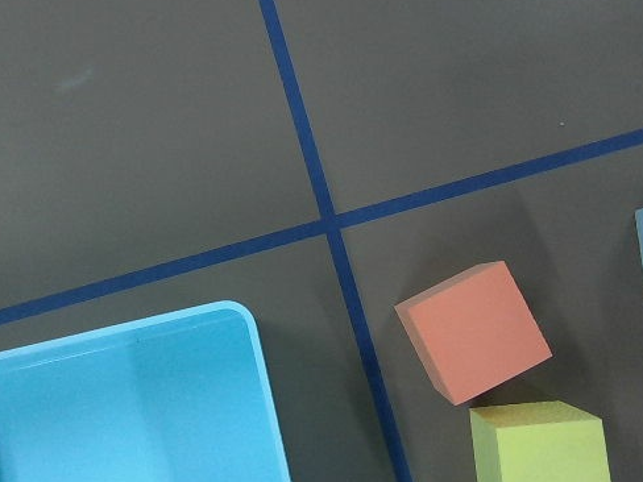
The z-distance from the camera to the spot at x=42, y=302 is 15.8 in.
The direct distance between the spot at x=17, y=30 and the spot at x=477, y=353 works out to 14.5 in.
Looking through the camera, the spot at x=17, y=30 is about 16.3 in away.
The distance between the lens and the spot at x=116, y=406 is 15.6 in.
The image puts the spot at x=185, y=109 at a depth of 16.3 in.
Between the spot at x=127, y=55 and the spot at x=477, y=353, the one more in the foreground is the spot at x=477, y=353.
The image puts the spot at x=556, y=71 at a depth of 16.5 in.
